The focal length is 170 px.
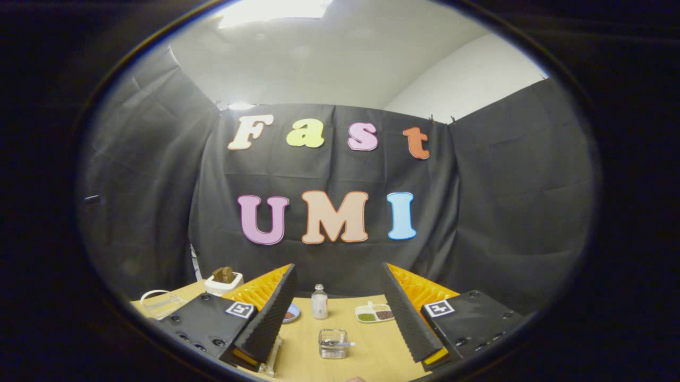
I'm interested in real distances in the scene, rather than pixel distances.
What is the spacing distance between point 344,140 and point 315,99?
5.233 feet

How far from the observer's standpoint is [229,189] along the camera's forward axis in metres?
0.905

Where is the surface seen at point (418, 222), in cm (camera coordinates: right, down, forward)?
(45.1, 17.0, 96.3)

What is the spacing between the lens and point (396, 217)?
958 millimetres

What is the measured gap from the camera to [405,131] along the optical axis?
1.125 metres

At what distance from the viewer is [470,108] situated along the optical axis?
36.03 inches

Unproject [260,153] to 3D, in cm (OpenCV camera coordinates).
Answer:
(-52.1, -32.0, 97.8)

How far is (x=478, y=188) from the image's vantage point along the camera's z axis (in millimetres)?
848

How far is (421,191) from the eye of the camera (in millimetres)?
1024

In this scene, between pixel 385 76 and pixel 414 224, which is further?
pixel 385 76

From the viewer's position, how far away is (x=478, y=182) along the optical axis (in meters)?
0.857

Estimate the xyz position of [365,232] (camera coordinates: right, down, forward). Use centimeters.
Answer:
(12.1, 21.4, 92.4)

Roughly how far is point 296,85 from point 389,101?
142.8 centimetres

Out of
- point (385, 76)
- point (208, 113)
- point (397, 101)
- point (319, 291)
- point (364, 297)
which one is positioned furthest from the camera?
point (397, 101)

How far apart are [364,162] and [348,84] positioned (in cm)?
174.0

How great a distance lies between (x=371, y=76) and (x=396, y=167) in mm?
1771

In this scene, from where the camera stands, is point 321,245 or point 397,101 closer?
point 321,245

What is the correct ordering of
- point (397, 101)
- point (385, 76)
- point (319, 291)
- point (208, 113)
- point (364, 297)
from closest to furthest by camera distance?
1. point (319, 291)
2. point (364, 297)
3. point (208, 113)
4. point (385, 76)
5. point (397, 101)

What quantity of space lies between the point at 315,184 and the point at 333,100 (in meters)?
1.935

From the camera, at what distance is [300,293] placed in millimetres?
809

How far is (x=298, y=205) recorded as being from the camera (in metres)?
0.927

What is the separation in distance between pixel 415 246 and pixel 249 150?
122.9cm

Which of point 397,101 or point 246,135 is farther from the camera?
point 397,101
